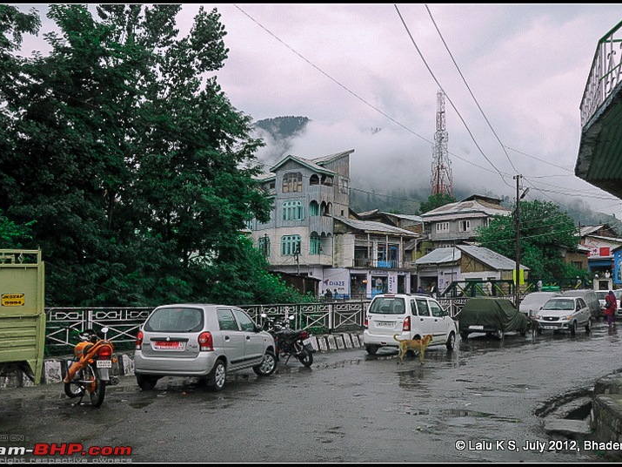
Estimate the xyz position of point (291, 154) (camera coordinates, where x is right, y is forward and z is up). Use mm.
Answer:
(-1773, 56332, 7307)

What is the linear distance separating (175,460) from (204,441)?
3.07ft

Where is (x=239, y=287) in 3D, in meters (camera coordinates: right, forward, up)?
(-2.48, 21.15, -1.86)

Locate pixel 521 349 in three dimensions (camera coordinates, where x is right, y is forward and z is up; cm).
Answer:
(733, 2104, -404)

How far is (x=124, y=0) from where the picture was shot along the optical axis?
75.6ft

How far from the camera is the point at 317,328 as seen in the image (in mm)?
22530

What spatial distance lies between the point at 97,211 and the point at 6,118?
350 cm

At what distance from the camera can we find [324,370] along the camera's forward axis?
15.2 meters

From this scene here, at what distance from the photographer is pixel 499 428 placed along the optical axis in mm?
8444

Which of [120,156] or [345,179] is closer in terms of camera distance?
[120,156]

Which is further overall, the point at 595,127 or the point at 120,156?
the point at 120,156

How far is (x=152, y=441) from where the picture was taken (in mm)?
7401

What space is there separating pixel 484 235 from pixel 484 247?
251cm

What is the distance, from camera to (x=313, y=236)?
56938 millimetres

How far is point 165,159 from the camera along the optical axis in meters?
20.1

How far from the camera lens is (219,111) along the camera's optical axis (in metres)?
21.5

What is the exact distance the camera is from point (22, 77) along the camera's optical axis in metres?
17.2

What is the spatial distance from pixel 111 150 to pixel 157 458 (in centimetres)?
1472

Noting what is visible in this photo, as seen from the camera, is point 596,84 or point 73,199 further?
point 73,199

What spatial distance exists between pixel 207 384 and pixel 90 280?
7877mm

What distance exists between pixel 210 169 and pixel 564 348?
46.3ft

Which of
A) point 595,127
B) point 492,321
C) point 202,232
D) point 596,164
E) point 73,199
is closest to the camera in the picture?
point 595,127

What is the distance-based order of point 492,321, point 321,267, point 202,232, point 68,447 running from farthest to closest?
1. point 321,267
2. point 492,321
3. point 202,232
4. point 68,447
